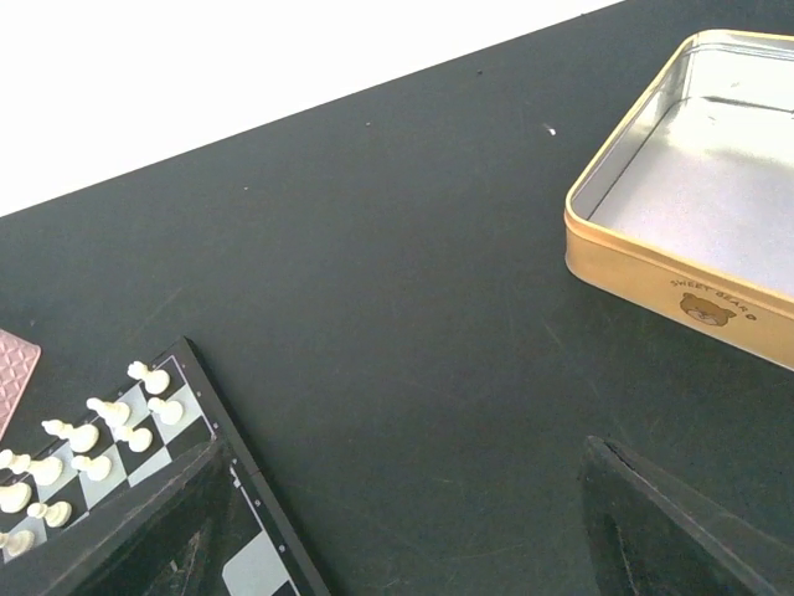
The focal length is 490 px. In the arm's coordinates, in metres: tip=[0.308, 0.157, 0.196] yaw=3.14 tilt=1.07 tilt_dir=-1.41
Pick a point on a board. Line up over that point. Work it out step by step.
Board: pixel (266, 559)
Going straight down, the gripper lands at: (511, 563)
Gap right in the picture ≈ -0.132 m
Gap up in the picture ≈ 0.004 m
Picture right, in the arm's axes = (cos(yaw), sin(yaw)) = (cos(3.14), sin(3.14)) = (-1.000, 0.002)
Picture up, in the arm's axes = (-sin(yaw), cos(yaw)) = (-0.002, -1.000)
Move = gap right * picture right + gap up * picture up = -0.132 * (-1.000, 0.002) + 0.004 * (-0.002, -1.000) = (0.132, -0.004) m
New position = tip + move = (0.308, 0.157) + (0.132, -0.004) = (0.440, 0.153) m
Distance to move = sqrt(0.132^2 + (-0.004)^2) = 0.132 m
Lined up already (within 0.02 m)? 0.132 >= 0.02, so no
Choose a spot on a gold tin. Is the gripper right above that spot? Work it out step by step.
Gold tin: pixel (679, 211)
Going straight down, the gripper lands at: (511, 563)
Gap right in the picture ≈ 0.136 m
Gap up in the picture ≈ 0.200 m
Picture right, in the arm's axes = (cos(yaw), sin(yaw)) = (cos(3.14), sin(3.14)) = (-1.000, 0.002)
Picture up, in the arm's axes = (-sin(yaw), cos(yaw)) = (-0.002, -1.000)
Move = gap right * picture right + gap up * picture up = 0.136 * (-1.000, 0.002) + 0.200 * (-0.002, -1.000) = (-0.136, -0.200) m
New position = tip + move = (0.308, 0.157) + (-0.136, -0.200) = (0.172, -0.043) m
Distance to move = sqrt((-0.136)^2 + (-0.200)^2) = 0.242 m
Lined up (within 0.02 m)? 0.242 >= 0.02, so no
